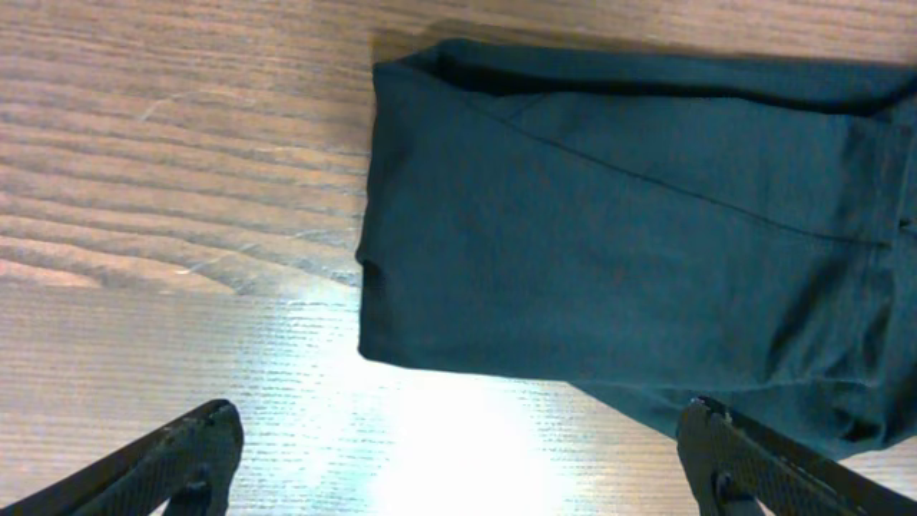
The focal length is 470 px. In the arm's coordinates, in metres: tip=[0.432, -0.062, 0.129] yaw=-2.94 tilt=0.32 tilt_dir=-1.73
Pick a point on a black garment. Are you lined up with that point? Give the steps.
Black garment: pixel (638, 241)
Where the gripper would land: (426, 285)
Offset right in the picture ≈ 0.105 m
Offset up in the picture ≈ 0.023 m
Picture right, in the arm's axes = (cos(yaw), sin(yaw)) = (cos(-2.94), sin(-2.94)) = (-0.980, -0.200)
Picture up, in the arm's axes = (-sin(yaw), cos(yaw)) = (0.200, -0.980)
Move = offset right × picture right + offset up × picture up = 0.105 × (-0.980, -0.200) + 0.023 × (0.200, -0.980) = (-0.098, -0.044) m
Target = tip + move = (0.432, -0.062) + (-0.098, -0.044) = (0.334, -0.106) m
Length of the move = √((-0.098)² + (-0.044)²) = 0.107 m
Lined up (within 0.02 m)? 0.107 ≥ 0.02, so no
